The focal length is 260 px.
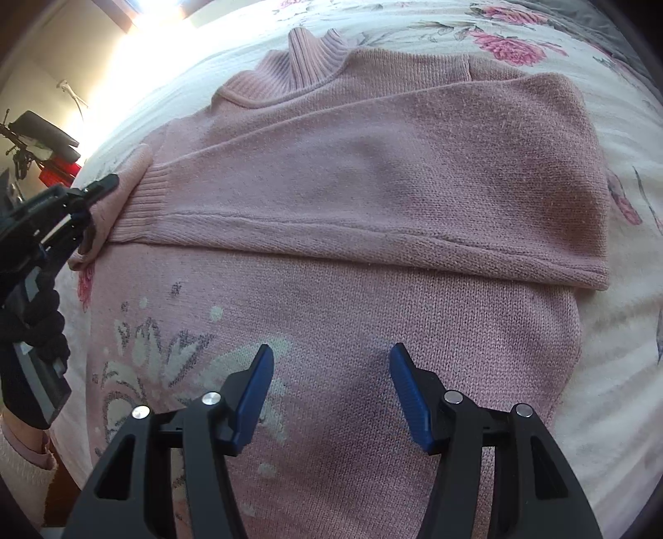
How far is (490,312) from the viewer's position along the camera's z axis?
0.367 feet

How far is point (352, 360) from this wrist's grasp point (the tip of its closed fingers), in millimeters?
11

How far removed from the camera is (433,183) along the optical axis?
135 mm

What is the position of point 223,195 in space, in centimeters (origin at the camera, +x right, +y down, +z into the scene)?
(-9.3, -7.4, 19.5)

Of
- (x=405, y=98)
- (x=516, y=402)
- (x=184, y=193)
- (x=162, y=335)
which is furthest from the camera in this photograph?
(x=184, y=193)

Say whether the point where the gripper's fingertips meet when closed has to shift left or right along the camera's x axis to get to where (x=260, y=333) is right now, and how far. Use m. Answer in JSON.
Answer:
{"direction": "left", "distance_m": 0.046}

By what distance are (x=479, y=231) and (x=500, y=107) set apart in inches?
4.08

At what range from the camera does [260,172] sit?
0.611ft

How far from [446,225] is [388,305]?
55 mm

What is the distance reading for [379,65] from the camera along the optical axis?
6.18 inches

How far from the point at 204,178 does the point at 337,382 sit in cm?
21.7

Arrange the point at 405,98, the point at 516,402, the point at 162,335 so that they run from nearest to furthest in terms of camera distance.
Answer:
the point at 516,402 < the point at 405,98 < the point at 162,335

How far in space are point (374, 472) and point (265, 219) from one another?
17.6cm

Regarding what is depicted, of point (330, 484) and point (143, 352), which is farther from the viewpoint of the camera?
point (143, 352)

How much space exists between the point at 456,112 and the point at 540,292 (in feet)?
0.42

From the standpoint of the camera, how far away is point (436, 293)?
0.12 meters

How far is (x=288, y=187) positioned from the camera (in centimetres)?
17.4

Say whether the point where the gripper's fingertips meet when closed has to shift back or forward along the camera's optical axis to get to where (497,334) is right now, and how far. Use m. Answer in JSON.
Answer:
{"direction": "back", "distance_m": 0.021}

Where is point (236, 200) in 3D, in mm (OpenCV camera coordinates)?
(-77, -66, 188)

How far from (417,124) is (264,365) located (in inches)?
6.77

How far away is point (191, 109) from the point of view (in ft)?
0.85

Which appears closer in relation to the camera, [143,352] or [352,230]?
[352,230]

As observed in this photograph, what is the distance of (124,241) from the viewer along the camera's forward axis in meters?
0.24

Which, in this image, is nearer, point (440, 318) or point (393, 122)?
point (440, 318)

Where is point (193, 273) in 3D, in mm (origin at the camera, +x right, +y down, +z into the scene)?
(-114, -7, 187)

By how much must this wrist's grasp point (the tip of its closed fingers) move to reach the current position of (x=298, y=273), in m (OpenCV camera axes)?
(-0.022, -0.042, 0.026)

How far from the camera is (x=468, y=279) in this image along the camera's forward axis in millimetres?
121
